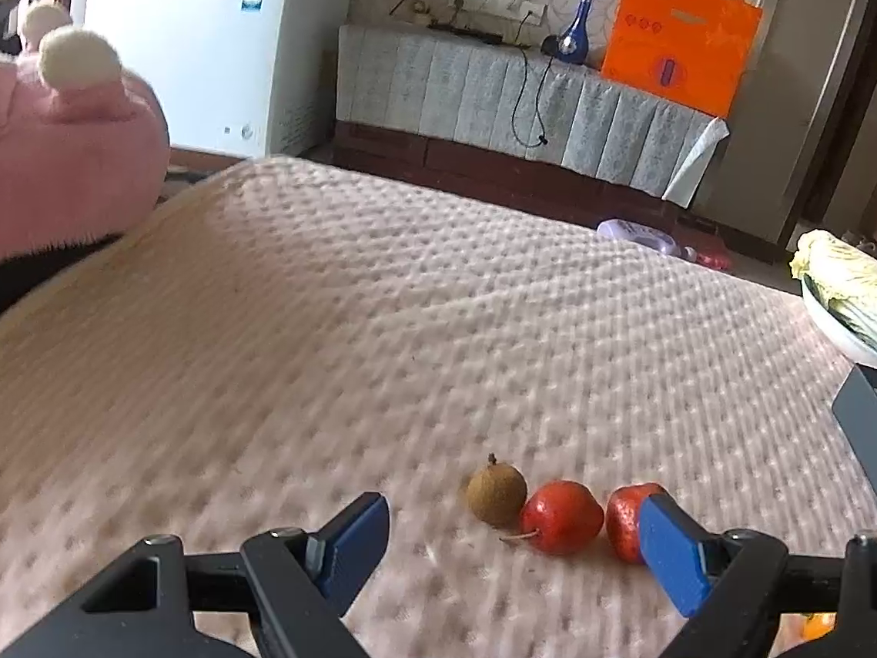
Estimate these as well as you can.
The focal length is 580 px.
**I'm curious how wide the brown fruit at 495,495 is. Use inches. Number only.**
0.9

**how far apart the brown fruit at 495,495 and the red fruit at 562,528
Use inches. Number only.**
1.2

